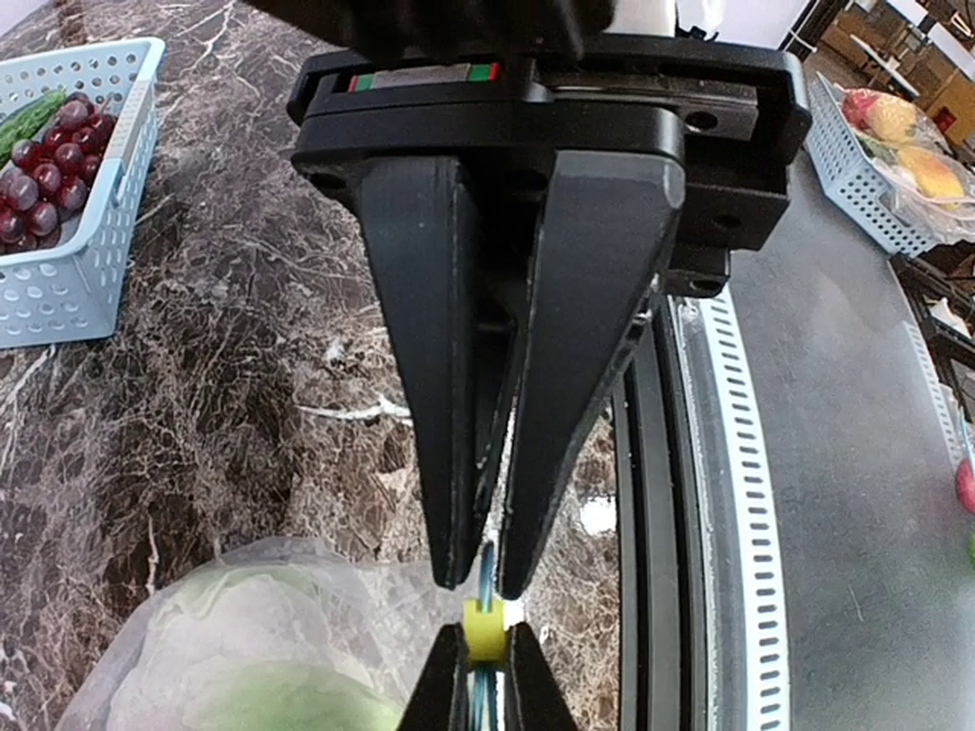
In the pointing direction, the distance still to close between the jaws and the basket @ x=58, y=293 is 131 mm.
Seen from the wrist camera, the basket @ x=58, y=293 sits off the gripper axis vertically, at 40 mm up.
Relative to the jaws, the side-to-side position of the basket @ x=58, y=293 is 206 mm left.
